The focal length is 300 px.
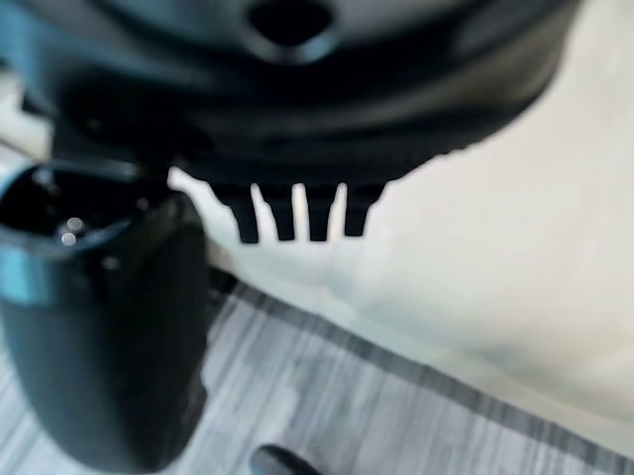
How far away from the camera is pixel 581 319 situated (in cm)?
20.1

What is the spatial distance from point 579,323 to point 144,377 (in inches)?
10.12

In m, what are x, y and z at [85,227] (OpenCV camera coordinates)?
(-0.059, -0.005, 0.076)

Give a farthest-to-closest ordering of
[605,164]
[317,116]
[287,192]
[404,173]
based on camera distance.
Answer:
[605,164], [287,192], [404,173], [317,116]

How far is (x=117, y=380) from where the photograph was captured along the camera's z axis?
0.299ft

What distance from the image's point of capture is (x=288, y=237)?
0.399 ft

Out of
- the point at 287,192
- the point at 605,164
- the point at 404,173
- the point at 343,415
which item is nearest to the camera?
the point at 404,173

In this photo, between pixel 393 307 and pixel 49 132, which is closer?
pixel 49 132

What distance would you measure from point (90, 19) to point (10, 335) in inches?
3.35

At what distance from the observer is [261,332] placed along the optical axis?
0.608 metres

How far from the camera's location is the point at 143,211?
3.15 inches

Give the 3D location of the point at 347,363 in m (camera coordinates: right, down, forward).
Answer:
(0.059, 0.223, 0.574)

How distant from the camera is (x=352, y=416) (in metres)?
0.535

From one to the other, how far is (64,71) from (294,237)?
8.4 centimetres

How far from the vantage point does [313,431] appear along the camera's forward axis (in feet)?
1.735

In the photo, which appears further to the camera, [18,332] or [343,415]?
[343,415]

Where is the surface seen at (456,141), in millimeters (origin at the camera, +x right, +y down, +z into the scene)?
(30, -23, 64)

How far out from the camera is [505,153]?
0.242m

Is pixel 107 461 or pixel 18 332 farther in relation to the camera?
pixel 107 461

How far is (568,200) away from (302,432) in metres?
0.522

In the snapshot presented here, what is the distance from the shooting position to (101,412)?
0.308 feet

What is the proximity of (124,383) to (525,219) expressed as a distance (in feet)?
0.842

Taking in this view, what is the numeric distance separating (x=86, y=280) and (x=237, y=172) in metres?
0.046
